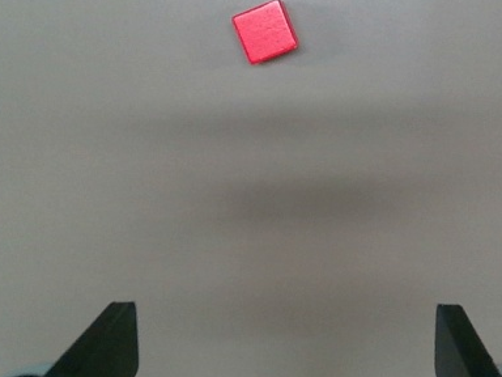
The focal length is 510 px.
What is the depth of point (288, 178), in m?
0.56
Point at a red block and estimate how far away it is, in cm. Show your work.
Position in the image: (262, 26)
Edges: (255, 8), (275, 57)
Size in pixels = √((275 - 255)² + (57 - 8)²) = 53 px
Physical size ≈ 4.9 cm
Depth = focal length · physical size / size in pixels = 510 · 4.9 / 53 = 47.2 cm
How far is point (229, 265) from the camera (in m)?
0.58
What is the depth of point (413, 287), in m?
0.59
